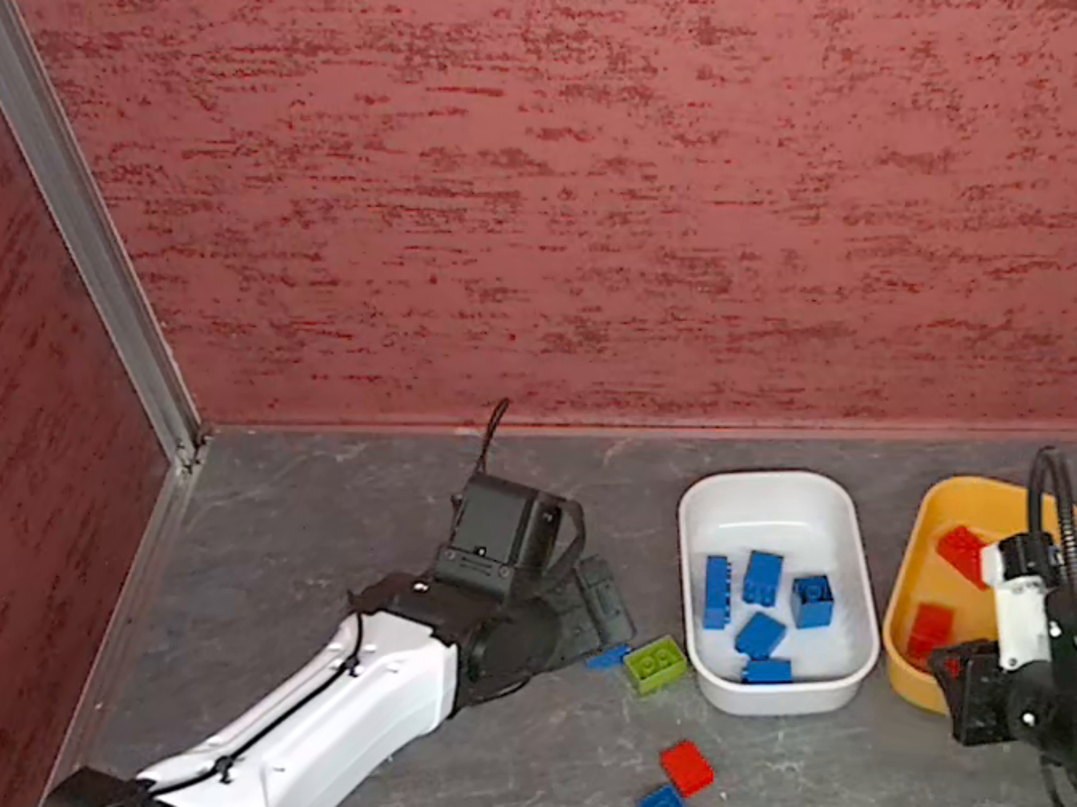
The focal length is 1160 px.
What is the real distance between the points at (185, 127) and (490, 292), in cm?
29.7
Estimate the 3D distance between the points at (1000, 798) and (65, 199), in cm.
96.4
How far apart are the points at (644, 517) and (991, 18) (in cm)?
54.6
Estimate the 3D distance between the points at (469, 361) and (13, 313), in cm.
40.4
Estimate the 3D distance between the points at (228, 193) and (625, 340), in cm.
38.9
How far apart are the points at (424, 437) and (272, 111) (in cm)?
36.3
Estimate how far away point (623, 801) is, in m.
0.967
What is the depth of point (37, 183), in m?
1.005
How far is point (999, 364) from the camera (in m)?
1.207
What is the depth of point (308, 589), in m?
1.113
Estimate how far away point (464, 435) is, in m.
1.247
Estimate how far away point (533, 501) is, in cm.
73.0
